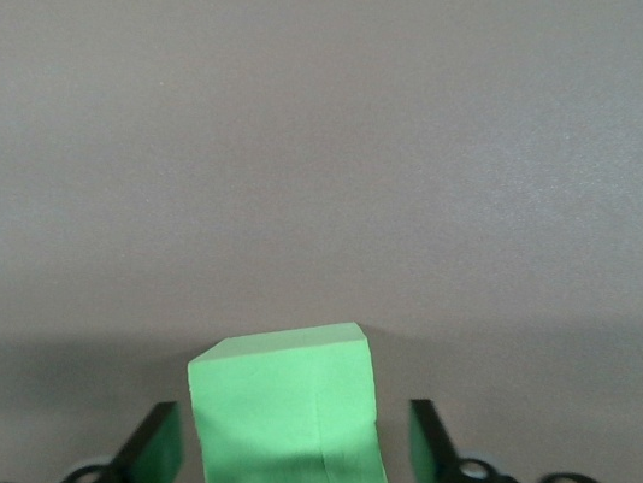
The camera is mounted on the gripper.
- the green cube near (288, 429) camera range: 14.5 cm.
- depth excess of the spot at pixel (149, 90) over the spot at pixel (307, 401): 7.5 cm.
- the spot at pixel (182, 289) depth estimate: 21.3 cm.
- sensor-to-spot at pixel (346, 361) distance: 14.7 cm.
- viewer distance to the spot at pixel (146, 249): 21.5 cm.
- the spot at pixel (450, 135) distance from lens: 21.1 cm.
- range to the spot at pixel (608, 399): 19.9 cm.
